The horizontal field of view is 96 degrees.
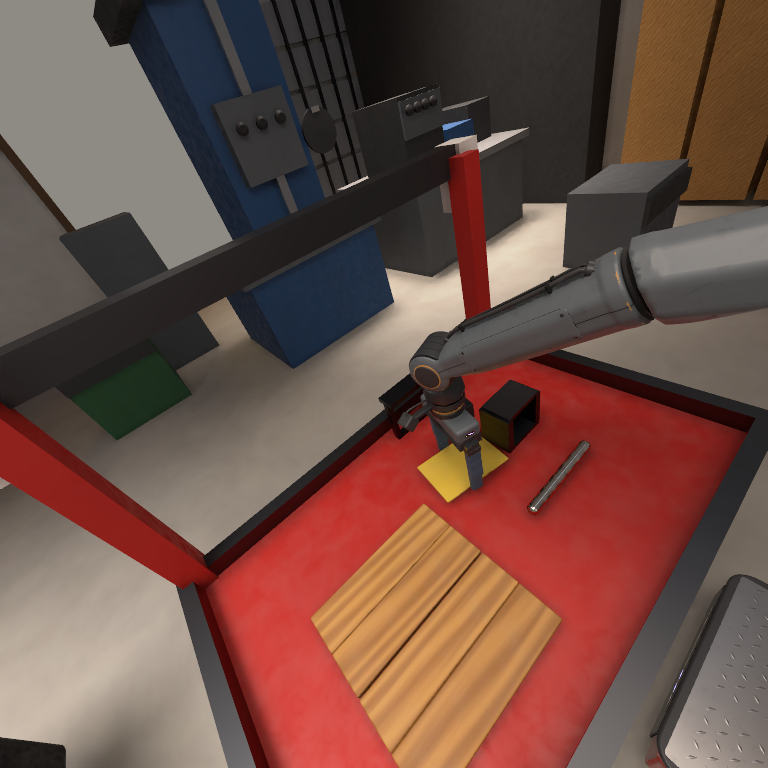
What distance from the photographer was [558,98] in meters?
3.372

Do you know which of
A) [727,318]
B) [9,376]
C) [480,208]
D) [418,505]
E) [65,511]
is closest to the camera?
[9,376]

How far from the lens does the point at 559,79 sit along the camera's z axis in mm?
3282

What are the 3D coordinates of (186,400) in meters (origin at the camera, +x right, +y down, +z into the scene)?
(-1.589, 0.133, 2.794)

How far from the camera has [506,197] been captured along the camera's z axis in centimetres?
360.6

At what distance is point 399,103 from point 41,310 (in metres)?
4.288

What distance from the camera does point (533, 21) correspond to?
318.0 cm

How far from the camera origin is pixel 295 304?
2546 mm

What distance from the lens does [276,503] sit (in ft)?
2.458

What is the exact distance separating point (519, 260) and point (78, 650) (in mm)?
3747

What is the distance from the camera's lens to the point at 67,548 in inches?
75.79

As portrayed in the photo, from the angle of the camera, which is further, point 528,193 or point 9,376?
point 528,193

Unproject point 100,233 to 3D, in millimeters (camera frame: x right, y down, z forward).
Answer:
(-2116, -1123, 2593)

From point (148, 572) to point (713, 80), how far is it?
4.826 meters

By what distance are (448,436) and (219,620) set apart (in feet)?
1.757

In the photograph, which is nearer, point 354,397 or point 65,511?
point 65,511

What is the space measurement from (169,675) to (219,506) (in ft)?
2.347

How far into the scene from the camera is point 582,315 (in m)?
0.358

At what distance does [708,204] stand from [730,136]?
0.505 metres

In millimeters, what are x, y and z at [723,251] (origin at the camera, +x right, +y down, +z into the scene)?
(270, -105, 276)

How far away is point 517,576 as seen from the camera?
0.562 metres

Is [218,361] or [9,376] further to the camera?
[218,361]

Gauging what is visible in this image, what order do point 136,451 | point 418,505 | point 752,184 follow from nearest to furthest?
point 418,505
point 136,451
point 752,184
